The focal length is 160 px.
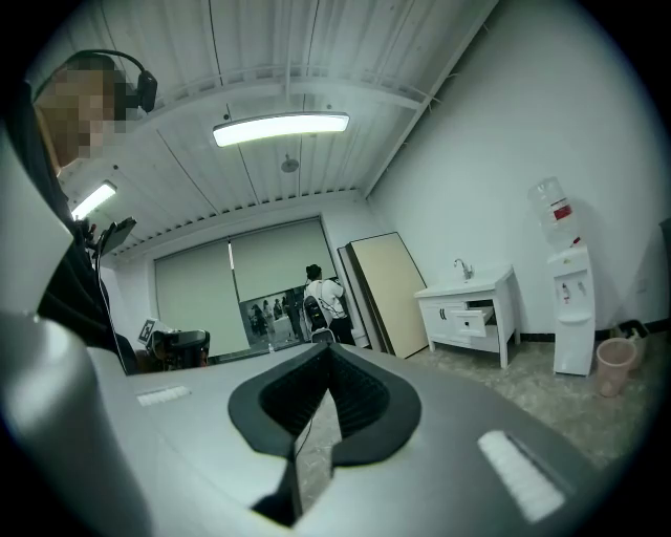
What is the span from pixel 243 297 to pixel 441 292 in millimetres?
2876

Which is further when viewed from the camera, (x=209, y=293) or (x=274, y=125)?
(x=209, y=293)

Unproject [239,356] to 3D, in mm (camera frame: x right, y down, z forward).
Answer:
(-1566, 1541, 2271)

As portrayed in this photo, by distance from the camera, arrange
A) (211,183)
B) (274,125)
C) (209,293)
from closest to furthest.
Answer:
(274,125), (211,183), (209,293)

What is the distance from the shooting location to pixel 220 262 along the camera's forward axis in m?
2.552

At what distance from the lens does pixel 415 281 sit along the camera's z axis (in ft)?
7.481

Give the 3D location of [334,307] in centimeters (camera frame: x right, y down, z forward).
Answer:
(4.4, 56.4, 207.8)

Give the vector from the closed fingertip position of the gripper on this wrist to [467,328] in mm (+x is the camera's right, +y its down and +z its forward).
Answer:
(1142, 477, 936)

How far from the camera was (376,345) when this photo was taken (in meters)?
2.277

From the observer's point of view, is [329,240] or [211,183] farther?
[329,240]

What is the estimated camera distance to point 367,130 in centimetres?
171.0

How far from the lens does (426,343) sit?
1.908 metres

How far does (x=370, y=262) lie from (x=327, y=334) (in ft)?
3.893

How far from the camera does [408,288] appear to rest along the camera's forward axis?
87.40 inches

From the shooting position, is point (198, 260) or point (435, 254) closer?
point (435, 254)

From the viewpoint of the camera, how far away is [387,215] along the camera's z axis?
2777mm

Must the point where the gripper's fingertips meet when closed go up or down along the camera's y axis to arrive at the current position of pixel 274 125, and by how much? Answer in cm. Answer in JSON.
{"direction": "up", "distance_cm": 123.4}

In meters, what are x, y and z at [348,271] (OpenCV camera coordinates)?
(0.281, 0.091, 2.617)

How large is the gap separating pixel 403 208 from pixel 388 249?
2.336ft

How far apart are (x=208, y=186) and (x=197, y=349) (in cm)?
245.0

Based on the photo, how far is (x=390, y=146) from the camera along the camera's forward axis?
1894mm

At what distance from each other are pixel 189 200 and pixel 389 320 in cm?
338.3

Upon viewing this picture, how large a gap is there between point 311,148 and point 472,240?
2.259m

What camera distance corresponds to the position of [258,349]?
2360mm

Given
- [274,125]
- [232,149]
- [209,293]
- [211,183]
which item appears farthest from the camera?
[209,293]

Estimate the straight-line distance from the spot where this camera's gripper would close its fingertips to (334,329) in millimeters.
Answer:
2038

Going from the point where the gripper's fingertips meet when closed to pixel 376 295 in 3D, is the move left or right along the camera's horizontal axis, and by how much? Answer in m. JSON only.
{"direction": "right", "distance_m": 0.634}
